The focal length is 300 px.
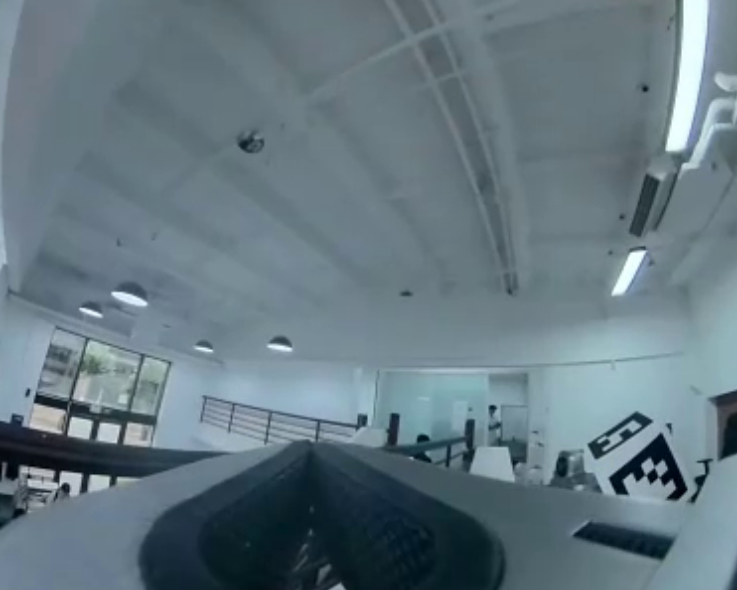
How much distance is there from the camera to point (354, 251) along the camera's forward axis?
4789mm

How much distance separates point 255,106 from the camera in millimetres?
2445

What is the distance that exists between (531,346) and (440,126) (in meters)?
4.053

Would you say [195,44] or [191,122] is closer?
[195,44]

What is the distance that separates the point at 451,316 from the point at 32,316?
9225mm

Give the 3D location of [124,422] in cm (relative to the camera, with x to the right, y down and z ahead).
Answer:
(-635.4, 348.4, 596.8)

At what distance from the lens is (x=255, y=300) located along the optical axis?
664.9cm

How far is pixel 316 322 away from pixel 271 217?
3.079 m

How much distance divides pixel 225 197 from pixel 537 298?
17.540ft

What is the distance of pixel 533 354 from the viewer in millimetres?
5008

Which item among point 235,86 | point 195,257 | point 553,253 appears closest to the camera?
point 235,86

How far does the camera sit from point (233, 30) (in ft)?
5.583

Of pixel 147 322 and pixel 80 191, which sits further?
pixel 147 322

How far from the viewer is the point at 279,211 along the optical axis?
3.900 meters

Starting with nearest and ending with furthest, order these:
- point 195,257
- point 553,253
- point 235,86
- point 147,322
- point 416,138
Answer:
point 235,86
point 416,138
point 553,253
point 195,257
point 147,322

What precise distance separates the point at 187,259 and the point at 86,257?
101.38 inches

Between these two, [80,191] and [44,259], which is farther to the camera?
[44,259]

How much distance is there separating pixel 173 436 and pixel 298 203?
710.6 cm

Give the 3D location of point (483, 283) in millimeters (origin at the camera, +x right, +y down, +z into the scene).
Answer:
(2121, -217, 5505)

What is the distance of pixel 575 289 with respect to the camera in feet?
16.308

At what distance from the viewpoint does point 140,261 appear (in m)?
4.927

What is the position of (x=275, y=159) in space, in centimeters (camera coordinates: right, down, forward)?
(-100.5, -153.2, 307.6)

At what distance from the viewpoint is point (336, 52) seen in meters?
1.992
